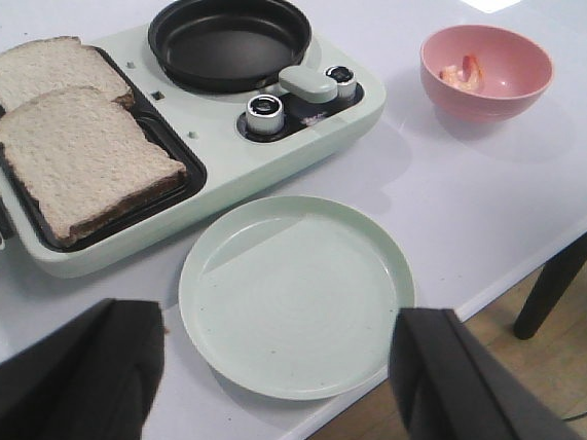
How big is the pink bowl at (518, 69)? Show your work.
Actual size ≈ 13.2 cm
Edges: (422, 72), (552, 72)
Size in the image = 552 − 422 = 130 px
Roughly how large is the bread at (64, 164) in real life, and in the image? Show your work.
Actual size ≈ 9.8 cm
Edges: (24, 187), (137, 124)
Size in the image = √((137 − 24)² + (187 − 124)²) = 129 px
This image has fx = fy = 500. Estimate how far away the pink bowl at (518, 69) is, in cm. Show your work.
Distance = focal length × actual size / size in the image = 500 × 13.2 / 130 = 50.8 cm
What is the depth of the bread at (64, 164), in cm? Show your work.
Distance = focal length × actual size / size in the image = 500 × 9.8 / 129 = 38.0 cm
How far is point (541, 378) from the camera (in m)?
1.198
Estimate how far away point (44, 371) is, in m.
0.079
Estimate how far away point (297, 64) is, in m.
0.502
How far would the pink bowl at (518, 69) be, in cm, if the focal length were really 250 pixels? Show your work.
Distance = focal length × actual size / size in the image = 250 × 13.2 / 130 = 25.4 cm
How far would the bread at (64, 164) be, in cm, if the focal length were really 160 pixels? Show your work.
Distance = focal length × actual size / size in the image = 160 × 9.8 / 129 = 12.2 cm
